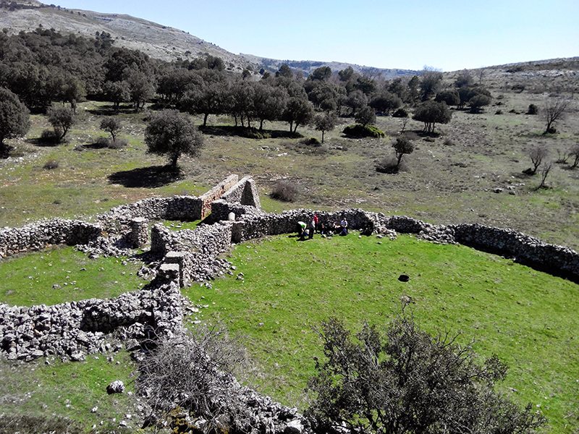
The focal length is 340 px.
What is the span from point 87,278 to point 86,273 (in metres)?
0.45

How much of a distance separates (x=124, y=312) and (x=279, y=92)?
176ft

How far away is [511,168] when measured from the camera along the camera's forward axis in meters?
38.9

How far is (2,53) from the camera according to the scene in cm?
6788

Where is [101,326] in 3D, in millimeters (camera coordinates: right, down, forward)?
(-5970, 3485, 10961)

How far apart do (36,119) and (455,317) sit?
51.8 metres

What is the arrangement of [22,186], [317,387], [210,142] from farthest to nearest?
[210,142] → [22,186] → [317,387]

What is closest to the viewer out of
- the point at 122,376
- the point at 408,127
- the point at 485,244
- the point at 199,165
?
the point at 122,376

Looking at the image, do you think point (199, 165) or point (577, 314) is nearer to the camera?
point (577, 314)

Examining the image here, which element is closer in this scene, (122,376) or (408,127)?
(122,376)

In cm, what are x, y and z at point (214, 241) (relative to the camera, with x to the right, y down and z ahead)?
(-369, 123, 1697)

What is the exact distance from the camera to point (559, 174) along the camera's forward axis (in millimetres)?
36969

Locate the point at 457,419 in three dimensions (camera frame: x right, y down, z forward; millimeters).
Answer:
(2842, 3429, 5824)

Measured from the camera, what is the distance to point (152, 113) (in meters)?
52.8

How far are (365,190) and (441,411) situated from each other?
25.5 meters

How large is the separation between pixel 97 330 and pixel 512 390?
1292 centimetres

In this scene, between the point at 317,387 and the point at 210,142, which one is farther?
the point at 210,142

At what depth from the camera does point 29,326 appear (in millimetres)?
10008

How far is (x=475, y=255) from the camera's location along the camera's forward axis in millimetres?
19438

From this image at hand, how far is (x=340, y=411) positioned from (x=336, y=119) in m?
59.3

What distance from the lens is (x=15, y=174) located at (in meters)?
27.1

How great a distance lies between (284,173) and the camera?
3462 centimetres

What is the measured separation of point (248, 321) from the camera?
12398mm
